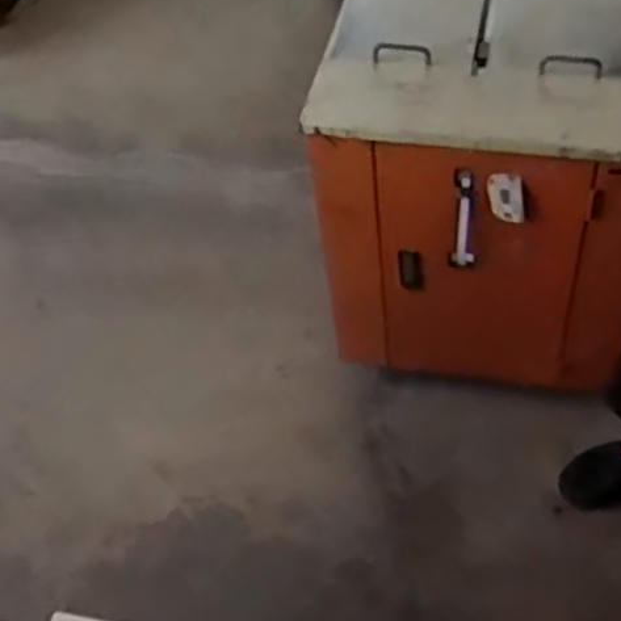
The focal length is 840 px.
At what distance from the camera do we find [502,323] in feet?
4.797

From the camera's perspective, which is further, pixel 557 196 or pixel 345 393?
pixel 345 393

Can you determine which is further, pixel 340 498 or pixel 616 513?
pixel 340 498

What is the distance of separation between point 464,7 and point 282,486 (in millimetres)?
948

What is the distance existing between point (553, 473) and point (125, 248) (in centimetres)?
116.6

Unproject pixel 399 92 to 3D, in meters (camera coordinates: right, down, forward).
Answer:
(0.137, -0.330, 1.262)

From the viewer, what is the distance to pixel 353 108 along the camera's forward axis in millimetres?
1247

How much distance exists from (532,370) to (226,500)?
0.626m

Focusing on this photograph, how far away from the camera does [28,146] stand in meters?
2.174

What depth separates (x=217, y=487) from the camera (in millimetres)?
1667

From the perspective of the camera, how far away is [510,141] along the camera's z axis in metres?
1.176

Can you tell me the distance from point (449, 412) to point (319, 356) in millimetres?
289

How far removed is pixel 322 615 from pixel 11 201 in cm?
128.2

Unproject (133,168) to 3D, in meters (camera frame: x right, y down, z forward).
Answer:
(-0.450, -0.364, 2.185)

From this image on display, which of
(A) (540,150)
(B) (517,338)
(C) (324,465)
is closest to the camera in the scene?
(A) (540,150)

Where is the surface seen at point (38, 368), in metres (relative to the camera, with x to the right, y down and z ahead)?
(-0.581, 0.123, 1.864)

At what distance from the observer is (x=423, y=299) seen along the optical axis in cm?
147.7

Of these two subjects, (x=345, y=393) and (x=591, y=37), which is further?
(x=345, y=393)

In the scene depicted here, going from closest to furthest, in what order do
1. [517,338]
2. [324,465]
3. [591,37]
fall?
[591,37] → [517,338] → [324,465]

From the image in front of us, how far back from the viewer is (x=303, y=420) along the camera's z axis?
1696 mm

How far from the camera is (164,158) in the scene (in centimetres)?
218.0

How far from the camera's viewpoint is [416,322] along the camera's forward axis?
1.522 metres

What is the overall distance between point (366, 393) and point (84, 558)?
1.982 ft
